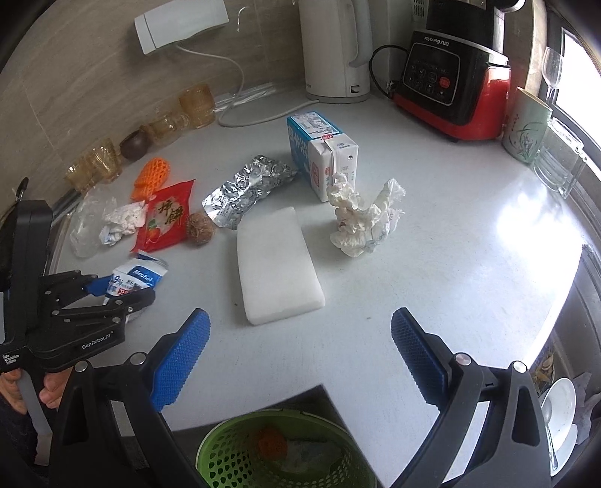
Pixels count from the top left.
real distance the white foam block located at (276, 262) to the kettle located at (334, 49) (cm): 41.6
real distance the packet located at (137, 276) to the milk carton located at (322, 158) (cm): 21.1
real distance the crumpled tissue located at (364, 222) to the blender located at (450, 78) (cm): 31.4
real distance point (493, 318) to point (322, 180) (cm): 21.6
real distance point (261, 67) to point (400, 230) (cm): 51.5
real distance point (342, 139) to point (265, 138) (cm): 19.1
